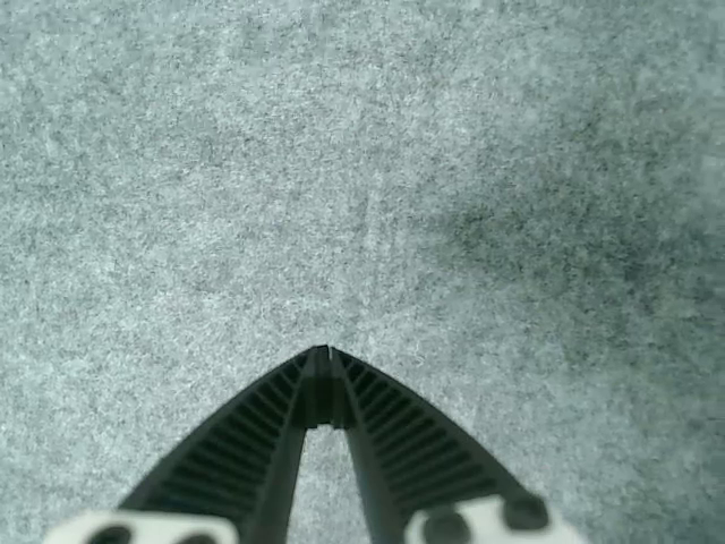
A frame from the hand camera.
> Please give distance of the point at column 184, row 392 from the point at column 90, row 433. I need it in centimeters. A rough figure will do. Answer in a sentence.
Between the point at column 184, row 392 and the point at column 90, row 433, the distance is 5 cm.
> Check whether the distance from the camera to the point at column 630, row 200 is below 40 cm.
yes
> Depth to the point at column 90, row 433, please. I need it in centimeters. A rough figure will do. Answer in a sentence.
From the lens, the point at column 90, row 433 is about 22 cm away.
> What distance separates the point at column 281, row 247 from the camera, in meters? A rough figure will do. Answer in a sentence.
Seen from the camera, the point at column 281, row 247 lies at a depth of 0.20 m.
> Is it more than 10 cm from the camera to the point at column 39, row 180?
yes
